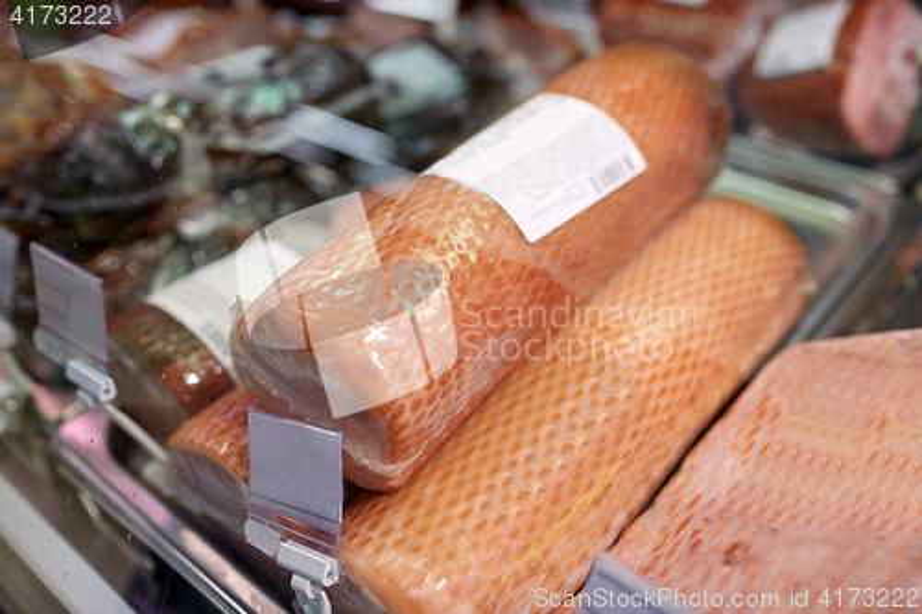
Q: how wide is the white price label @ (546,161), more than 28 millimeters? Return a boolean.
A: True
Q: What's the distance to the white price label @ (546,161) from the camera position in mm? A rough figure will do. Leave out the unit.
A: 431
